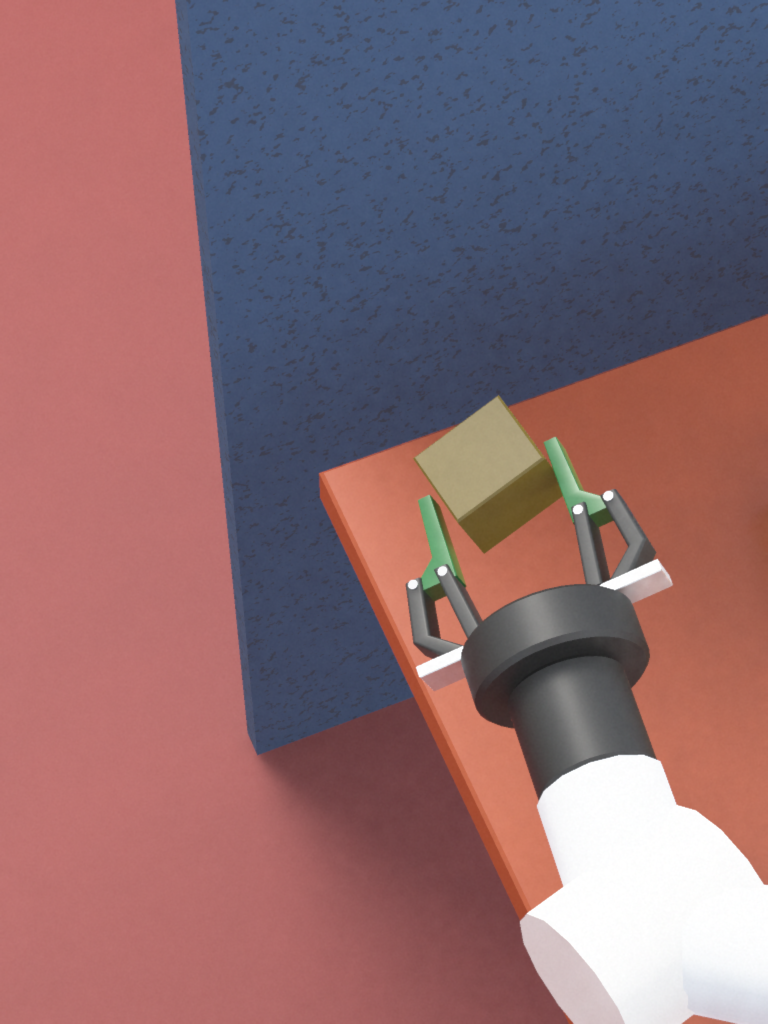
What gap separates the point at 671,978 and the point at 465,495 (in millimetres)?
254

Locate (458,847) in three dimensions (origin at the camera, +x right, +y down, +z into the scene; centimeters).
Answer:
(5.5, 24.6, 207.1)

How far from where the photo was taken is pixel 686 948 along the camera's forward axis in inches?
45.09

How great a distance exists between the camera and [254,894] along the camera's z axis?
2.052 m

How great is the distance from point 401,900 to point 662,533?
0.620 m

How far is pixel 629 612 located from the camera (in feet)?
4.067

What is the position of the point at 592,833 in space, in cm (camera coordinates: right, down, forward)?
(8.7, 13.4, 118.0)

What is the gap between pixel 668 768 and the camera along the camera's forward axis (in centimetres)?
143.9

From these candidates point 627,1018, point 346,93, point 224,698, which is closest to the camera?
point 627,1018

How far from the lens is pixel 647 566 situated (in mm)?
1245

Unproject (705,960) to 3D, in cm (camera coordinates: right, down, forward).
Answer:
(13.0, 18.1, 114.1)

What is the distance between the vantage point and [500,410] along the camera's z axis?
129.6 centimetres

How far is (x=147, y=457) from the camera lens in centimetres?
224.2

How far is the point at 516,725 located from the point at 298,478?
590mm

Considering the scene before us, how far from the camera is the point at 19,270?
91.93 inches

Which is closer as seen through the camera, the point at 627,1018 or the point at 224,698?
the point at 627,1018

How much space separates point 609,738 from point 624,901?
0.265 ft

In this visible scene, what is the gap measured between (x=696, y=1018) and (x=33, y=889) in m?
0.796

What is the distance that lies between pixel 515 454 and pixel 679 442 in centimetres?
27.4

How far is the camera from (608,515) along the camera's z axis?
4.180 ft

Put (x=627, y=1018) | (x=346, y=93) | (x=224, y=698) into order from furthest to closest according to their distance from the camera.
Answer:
(x=224, y=698), (x=346, y=93), (x=627, y=1018)

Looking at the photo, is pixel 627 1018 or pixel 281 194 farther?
pixel 281 194

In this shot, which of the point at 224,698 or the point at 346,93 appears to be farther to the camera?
the point at 224,698
